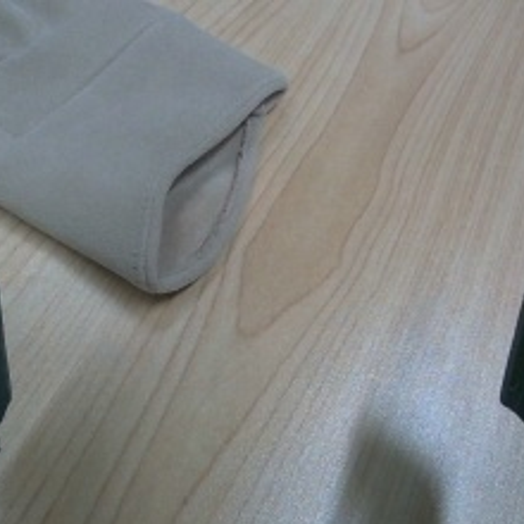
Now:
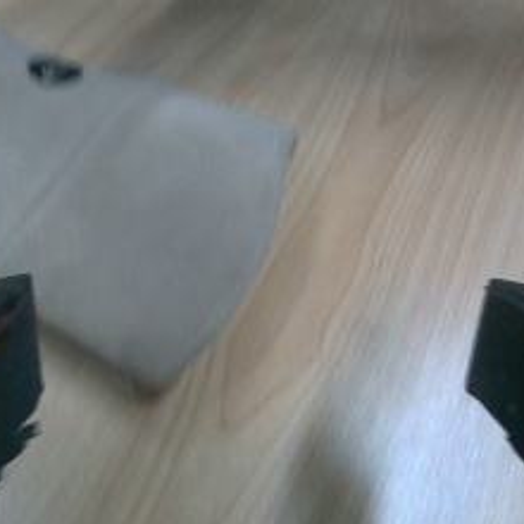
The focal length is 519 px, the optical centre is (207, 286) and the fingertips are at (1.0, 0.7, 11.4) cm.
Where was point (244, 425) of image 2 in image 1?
[260, 332]
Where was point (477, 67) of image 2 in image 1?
[493, 9]
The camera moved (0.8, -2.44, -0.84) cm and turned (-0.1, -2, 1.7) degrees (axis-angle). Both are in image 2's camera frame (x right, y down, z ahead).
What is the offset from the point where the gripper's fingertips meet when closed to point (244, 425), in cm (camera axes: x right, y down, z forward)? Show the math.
Same point in image 1: (260, 332)
Lens distortion: small
Corrected for the turn = (260, 332) rotated by (0.1, 2, -1.7) degrees = (280, 329)
Disparity in y = 329 - 425 = -96 px
Pixels from centre = 329 - 286 = 43 px
Depth = (focal length · move down - pixels from centre · move ahead) / disparity = (519 · (-2.44) - 43 · (-0.84)) / (-96) = (-1266.36 - (-36.12)) / (-96) = -1230.24 / (-96) = 12.8 cm
Right of the camera = (x - centre x) · depth / focal length = (244 - 207) · 12.8 / 519 = 0.9 cm
Down from the camera = (y - centre y) · depth / focal length = (425 - 286) · 12.8 / 519 = 3.4 cm
Offset = (right, down, depth) - fingertips = (0.9, 3.4, 12.8) - (1.0, 0.7, 11.4) = (-0.1, 2.7, 1.4) cm
Would the fingertips close on that exact spot? no
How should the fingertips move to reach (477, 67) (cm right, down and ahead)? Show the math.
Same point in image 1: (493, 9)
Lens distortion: small
Corrected for the turn = (493, 9) rotated by (0.1, 2, -1.7) degrees = (509, -7)
Disparity in y = -7 - 67 = -74 px
Pixels from centre = -7 - 286 = -293 px
Depth = (focal length · move down - pixels from centre · move ahead) / disparity = (519 · (-2.44) - (-293) · (-0.84)) / (-74) = (-1266.36 - 246.12) / (-74) = -1512.48 / (-74) = 20.4 cm
Right of the camera = (x - centre x) · depth / focal length = (477 - 207) · 20.4 / 519 = 10.6 cm
Down from the camera = (y - centre y) · depth / focal length = (67 - 286) · 20.4 / 519 = -8.6 cm
Offset = (right, down, depth) - fingertips = (10.6, -8.6, 20.4) - (1.0, 0.7, 11.4) = (9.6, -9.3, 9.0) cm
Would the fingertips close on that exact spot? no
